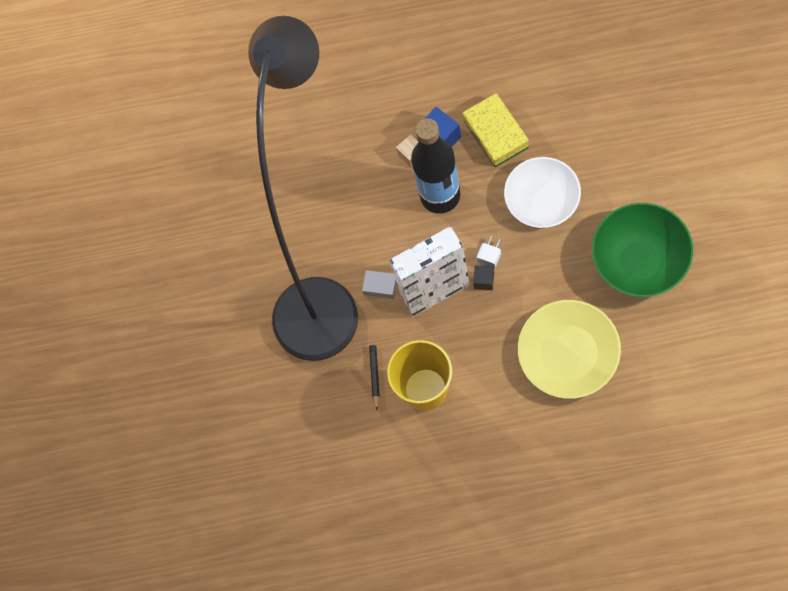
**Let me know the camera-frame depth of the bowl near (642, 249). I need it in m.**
2.04 m

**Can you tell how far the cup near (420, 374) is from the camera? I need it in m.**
2.02 m

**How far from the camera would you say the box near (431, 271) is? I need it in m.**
1.92 m

